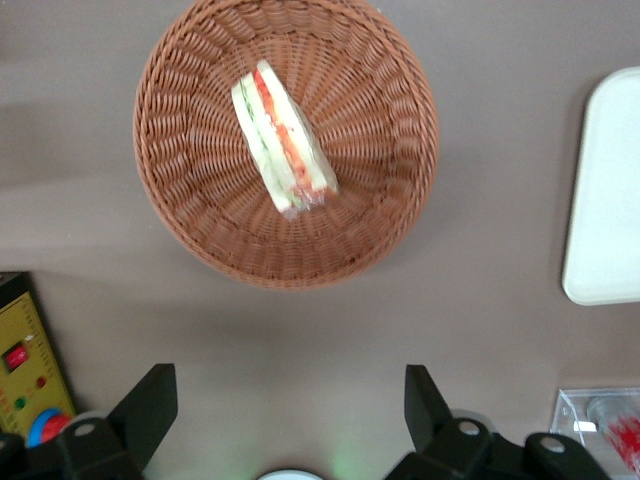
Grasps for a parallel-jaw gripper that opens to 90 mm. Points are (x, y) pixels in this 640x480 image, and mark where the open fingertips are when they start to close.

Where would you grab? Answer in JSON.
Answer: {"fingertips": [[245, 163], [310, 112]]}

